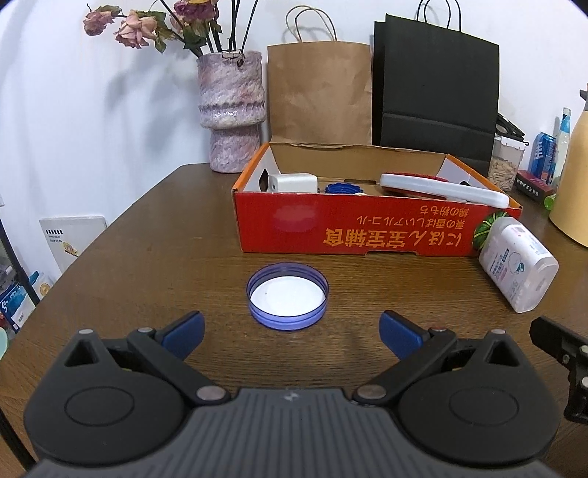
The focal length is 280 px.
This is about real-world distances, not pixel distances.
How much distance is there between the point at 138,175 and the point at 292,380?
0.695 m

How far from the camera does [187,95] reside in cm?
52.9

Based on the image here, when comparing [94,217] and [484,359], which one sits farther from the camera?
[94,217]

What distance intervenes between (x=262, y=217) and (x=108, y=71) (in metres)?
0.654

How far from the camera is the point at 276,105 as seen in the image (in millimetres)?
496

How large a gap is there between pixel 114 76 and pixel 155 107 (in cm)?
16.6

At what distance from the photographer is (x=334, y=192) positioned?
0.372 meters

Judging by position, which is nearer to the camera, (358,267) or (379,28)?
(358,267)

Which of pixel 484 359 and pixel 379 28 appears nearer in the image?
pixel 484 359

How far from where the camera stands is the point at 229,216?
14.16 inches

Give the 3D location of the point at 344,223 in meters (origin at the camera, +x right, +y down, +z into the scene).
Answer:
(0.050, -0.021, 0.257)

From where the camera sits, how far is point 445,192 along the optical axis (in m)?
0.289

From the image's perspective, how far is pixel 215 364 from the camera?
0.175 meters

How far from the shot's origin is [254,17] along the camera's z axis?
42.5 centimetres

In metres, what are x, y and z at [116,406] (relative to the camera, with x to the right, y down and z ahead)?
(-0.041, 0.037, 0.046)

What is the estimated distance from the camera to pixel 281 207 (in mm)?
252

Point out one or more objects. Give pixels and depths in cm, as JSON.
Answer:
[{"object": "pink vase", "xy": [232, 110], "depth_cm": 43.6}, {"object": "long white case", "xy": [445, 191], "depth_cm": 29.1}, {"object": "white adapter", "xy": [293, 183], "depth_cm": 32.2}, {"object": "blue jar lid", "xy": [287, 296], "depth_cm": 22.8}, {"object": "brown paper bag", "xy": [320, 92], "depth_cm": 45.9}, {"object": "black bag", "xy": [437, 85], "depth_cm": 38.6}]

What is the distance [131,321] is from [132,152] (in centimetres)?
58.7
